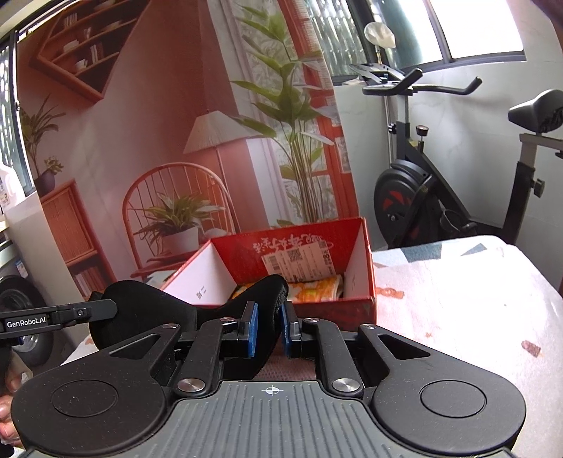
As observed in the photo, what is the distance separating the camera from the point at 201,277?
0.477m

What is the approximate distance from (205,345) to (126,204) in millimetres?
945

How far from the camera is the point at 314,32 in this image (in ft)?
2.574

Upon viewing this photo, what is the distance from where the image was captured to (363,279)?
309mm

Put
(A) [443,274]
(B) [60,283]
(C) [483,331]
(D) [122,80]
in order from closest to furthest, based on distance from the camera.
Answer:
1. (C) [483,331]
2. (A) [443,274]
3. (D) [122,80]
4. (B) [60,283]

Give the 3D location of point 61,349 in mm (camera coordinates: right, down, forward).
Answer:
(-1270, 629, 1140)

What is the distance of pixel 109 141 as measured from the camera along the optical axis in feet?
2.508

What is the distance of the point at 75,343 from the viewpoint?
1.268 m

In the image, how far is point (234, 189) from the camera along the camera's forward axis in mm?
943

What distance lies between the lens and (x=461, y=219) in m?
0.680

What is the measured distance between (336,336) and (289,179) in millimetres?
934

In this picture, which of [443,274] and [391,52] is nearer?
[443,274]

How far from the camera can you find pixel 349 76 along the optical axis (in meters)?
1.273

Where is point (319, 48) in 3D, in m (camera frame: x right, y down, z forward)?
(0.203, -0.783, 0.814)

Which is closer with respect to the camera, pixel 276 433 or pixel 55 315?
pixel 276 433

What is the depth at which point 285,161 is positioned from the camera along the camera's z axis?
0.946 metres

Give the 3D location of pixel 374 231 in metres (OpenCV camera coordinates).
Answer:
(0.609, -0.085, 1.434)

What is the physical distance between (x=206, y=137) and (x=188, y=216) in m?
0.294

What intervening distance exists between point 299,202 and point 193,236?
0.424 metres

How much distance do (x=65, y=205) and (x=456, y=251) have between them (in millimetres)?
1245

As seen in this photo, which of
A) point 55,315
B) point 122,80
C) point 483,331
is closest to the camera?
point 55,315

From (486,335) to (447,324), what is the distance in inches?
2.70

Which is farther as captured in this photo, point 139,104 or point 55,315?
point 139,104
